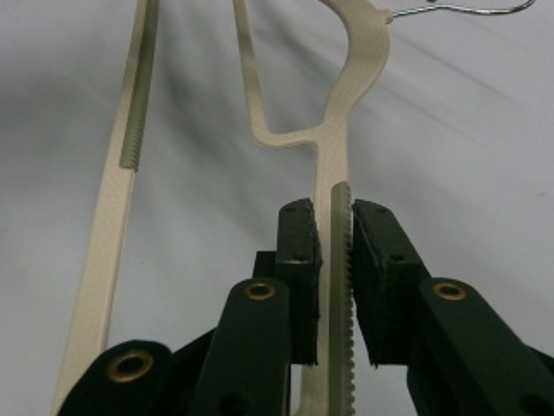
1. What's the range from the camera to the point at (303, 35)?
0.252 m
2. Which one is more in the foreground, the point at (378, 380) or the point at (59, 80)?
The point at (378, 380)
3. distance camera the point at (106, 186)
0.110 m
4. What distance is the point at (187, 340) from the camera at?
0.164 m
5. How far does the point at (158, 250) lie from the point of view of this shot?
0.183 m
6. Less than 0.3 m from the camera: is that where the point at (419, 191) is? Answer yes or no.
Yes
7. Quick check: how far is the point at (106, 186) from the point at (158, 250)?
0.078 m
